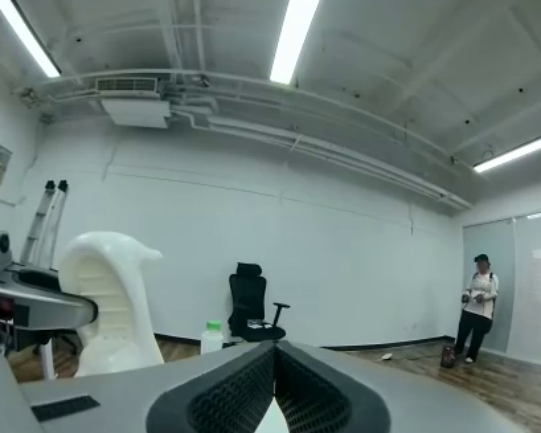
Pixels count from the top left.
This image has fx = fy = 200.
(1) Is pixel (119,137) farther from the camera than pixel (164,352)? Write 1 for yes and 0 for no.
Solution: 1
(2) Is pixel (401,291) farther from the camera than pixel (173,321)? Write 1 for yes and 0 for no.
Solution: 1
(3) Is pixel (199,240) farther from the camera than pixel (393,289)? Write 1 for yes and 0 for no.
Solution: 0
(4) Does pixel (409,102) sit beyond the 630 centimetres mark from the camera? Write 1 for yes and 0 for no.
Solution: 0
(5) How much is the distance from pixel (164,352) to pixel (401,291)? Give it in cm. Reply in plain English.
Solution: My estimate is 370 centimetres.
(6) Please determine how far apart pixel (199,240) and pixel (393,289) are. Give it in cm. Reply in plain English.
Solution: roughly 317 centimetres
